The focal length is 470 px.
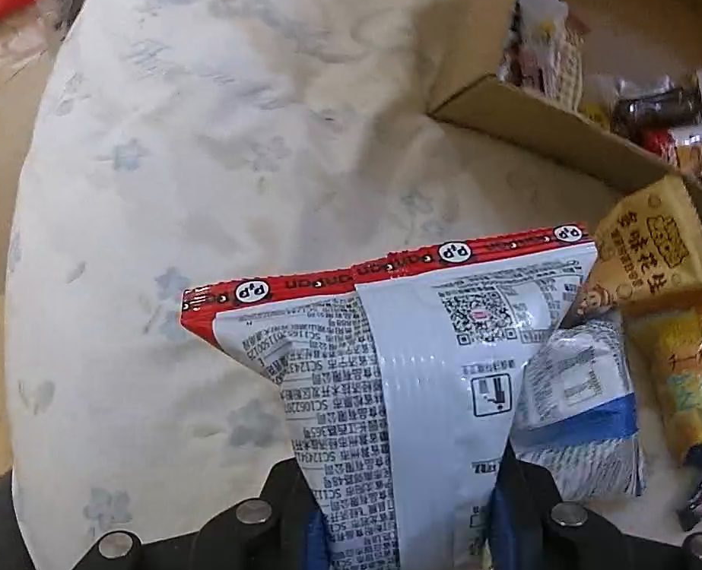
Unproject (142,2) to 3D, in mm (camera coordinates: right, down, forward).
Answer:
(-141, -182, 242)

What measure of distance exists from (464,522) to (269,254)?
154 mm

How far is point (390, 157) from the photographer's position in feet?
0.770

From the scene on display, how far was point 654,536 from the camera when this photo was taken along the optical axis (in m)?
0.203

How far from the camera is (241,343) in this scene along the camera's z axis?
0.301ft

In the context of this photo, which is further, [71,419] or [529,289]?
[71,419]

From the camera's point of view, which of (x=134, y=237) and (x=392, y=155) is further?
(x=392, y=155)

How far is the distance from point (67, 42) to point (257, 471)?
0.951ft

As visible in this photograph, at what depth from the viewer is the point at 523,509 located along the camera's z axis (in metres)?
0.076

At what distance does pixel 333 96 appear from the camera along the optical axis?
0.239 m

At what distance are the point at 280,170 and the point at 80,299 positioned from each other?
114mm

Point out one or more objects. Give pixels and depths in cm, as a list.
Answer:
- red-edged white snack bag [406,396]: 8.2 cm
- cardboard box [567,122]: 17.7 cm
- bed [224,139]: 22.1 cm

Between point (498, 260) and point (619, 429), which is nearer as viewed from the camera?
point (498, 260)

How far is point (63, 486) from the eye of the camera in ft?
0.553

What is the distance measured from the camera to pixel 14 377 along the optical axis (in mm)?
181

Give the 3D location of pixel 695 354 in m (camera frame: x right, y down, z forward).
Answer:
(0.181, 0.036, 0.197)

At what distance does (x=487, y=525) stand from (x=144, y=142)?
225 millimetres

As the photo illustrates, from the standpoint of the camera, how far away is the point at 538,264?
0.105 meters
